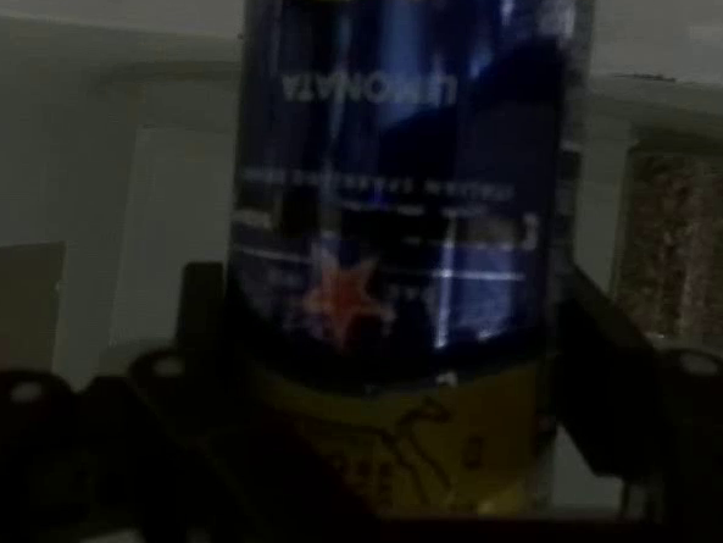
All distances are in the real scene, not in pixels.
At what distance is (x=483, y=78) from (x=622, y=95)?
12.0 centimetres

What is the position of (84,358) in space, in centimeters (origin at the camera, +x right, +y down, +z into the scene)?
(-16.3, 5.2, 51.3)

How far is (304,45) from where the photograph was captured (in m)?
0.128

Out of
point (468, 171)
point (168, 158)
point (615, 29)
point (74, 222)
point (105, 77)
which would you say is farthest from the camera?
point (168, 158)

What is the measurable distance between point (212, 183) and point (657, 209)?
0.308 metres

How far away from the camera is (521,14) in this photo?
0.421 ft

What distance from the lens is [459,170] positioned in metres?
0.129

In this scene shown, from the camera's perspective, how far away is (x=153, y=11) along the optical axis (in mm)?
210

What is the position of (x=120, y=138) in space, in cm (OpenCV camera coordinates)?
(-14.2, -7.9, 51.1)

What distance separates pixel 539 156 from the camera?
0.440 ft

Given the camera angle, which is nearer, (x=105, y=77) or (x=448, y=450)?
(x=448, y=450)

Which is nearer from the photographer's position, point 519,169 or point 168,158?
point 519,169

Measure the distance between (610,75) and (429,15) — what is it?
9.7 cm

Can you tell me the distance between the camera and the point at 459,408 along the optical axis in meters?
0.134

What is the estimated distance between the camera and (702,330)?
0.310m

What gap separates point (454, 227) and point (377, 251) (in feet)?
0.037

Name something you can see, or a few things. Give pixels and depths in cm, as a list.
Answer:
- can [411,101]: 12.7 cm

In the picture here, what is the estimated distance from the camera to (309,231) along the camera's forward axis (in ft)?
0.429
